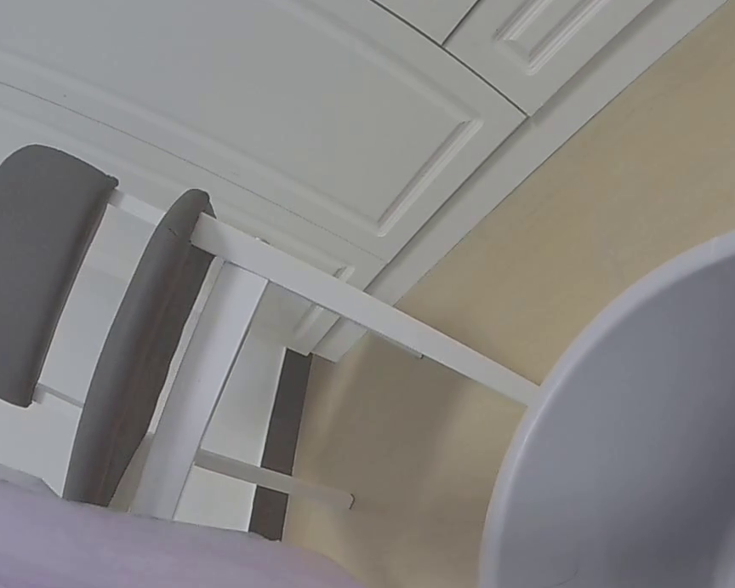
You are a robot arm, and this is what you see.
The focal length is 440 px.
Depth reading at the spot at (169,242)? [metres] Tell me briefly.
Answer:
It's 0.312 m away.
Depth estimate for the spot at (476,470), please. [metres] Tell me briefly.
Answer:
Somewhere near 0.535 m.
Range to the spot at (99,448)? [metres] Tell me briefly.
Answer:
Roughly 0.299 m.
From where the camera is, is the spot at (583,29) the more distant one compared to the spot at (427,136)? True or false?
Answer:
false
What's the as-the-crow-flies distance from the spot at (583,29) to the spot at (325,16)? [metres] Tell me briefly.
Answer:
Estimated: 0.370 m.
